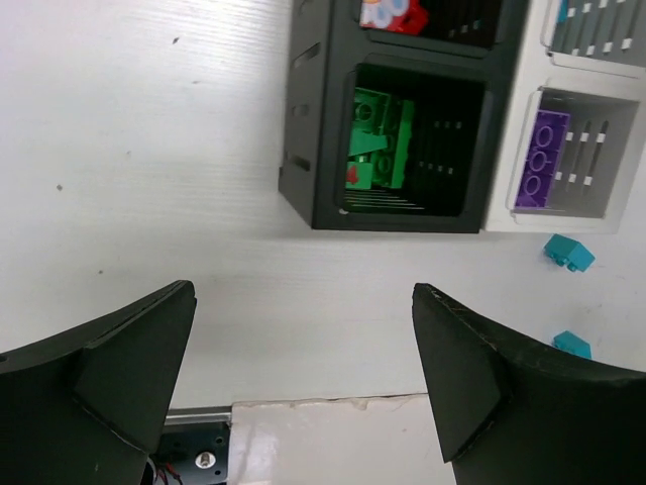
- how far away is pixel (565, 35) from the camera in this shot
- 0.293 m or so.
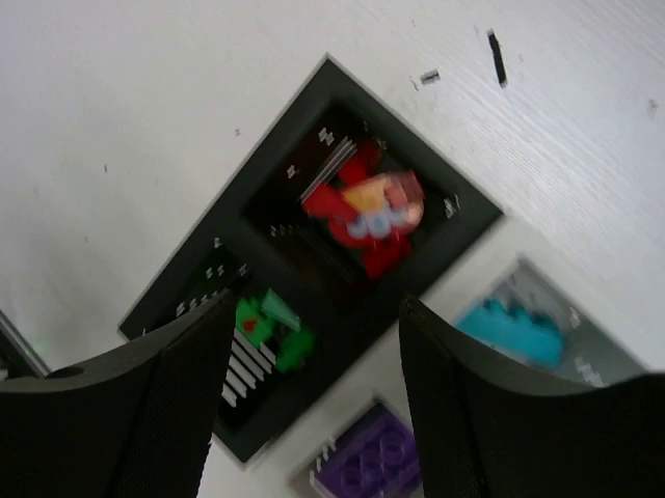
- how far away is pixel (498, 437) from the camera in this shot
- 0.061 m or so.
